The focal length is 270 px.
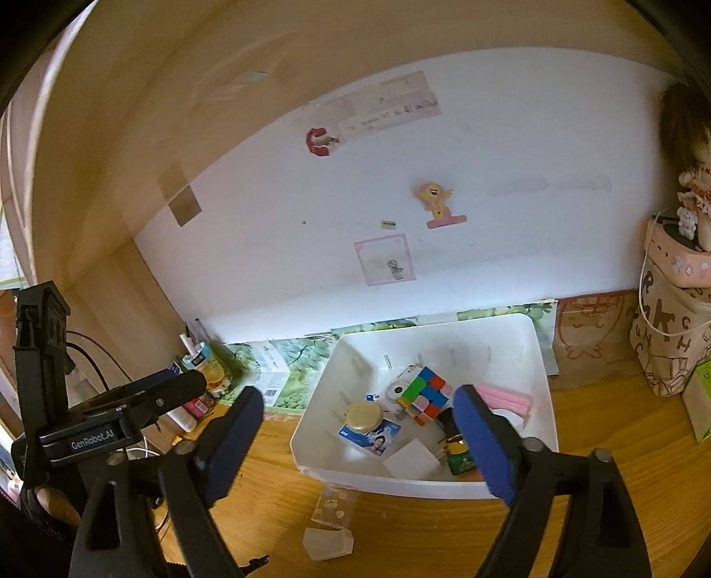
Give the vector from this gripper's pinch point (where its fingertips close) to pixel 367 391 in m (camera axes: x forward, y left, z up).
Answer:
(0.331, -0.013, -0.098)

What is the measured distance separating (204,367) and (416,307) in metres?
0.48

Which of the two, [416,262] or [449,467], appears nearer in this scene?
[449,467]

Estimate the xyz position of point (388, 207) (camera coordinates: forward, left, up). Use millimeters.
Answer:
(320, -35, 131)

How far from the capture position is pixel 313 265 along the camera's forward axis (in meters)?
0.40

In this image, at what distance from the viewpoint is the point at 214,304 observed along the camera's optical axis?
0.53 m

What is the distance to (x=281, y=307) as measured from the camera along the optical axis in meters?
0.47

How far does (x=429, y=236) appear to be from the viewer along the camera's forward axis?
1.078 ft

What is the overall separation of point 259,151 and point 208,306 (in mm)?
362

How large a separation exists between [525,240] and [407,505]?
361 mm

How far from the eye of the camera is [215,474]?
0.214ft

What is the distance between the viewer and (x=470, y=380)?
1.292 feet

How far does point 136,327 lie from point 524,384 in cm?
77.5

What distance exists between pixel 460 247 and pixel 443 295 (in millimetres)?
78

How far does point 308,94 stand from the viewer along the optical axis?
9.70 inches

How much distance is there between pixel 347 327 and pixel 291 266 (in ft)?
0.45

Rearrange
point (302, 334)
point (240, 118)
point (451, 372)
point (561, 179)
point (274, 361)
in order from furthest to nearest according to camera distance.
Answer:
point (274, 361), point (302, 334), point (451, 372), point (240, 118), point (561, 179)

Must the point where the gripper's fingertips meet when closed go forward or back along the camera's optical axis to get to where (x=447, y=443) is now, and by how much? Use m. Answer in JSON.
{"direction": "forward", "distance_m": 0.163}

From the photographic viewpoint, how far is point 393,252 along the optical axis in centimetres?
35.7

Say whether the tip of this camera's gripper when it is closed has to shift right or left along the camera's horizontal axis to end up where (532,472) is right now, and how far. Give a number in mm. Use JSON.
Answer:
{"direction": "right", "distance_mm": 49}

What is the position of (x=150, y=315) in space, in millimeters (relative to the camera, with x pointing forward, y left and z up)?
(518, 502, -3)

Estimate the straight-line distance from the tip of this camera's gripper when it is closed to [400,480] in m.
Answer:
0.17

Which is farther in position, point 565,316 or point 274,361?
point 274,361

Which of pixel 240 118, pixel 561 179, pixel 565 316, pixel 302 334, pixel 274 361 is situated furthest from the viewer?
pixel 274 361

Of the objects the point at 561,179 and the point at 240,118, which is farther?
the point at 240,118

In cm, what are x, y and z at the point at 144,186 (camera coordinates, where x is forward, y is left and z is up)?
(37.3, 42.6, 25.3)

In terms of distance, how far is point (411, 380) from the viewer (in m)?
0.41
